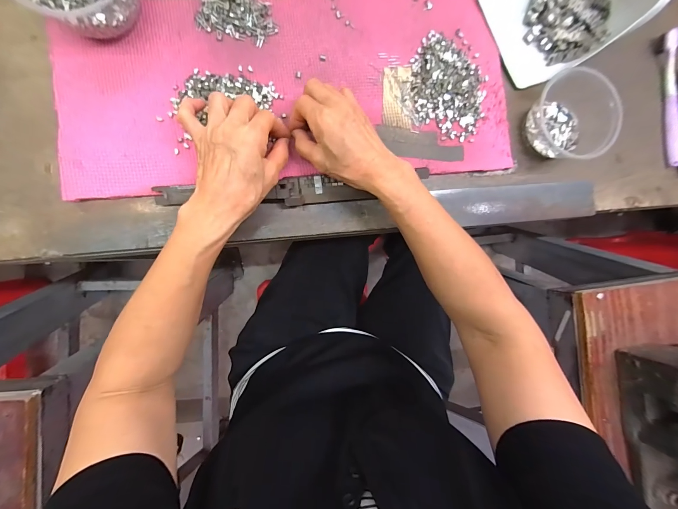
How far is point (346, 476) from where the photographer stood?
20.8 cm

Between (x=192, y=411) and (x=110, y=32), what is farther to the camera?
(x=192, y=411)

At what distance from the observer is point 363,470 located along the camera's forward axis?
211 millimetres

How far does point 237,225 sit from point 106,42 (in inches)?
10.14

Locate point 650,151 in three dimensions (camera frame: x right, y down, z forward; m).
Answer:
(0.449, -0.149, 0.413)

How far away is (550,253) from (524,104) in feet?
2.04

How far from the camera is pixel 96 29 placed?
0.948ft

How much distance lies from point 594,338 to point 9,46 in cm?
83.4

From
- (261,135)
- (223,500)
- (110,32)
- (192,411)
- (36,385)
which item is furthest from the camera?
(192,411)

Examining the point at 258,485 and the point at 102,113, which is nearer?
the point at 258,485

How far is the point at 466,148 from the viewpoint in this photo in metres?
0.36

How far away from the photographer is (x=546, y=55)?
377 millimetres

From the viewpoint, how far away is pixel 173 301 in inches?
10.63

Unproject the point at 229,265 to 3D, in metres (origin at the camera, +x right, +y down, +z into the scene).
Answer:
(-0.381, 0.038, 0.993)

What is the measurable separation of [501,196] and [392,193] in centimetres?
18.5

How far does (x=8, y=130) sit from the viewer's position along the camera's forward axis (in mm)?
310

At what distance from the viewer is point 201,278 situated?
0.936 feet

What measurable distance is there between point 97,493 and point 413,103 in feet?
1.51

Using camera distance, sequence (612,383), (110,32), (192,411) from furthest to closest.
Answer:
(192,411)
(612,383)
(110,32)

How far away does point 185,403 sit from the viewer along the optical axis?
1013 mm

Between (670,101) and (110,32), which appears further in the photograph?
(670,101)

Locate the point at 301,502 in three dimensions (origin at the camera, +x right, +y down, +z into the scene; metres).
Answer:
(-0.026, 0.168, 0.194)

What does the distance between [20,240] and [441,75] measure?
0.52 metres
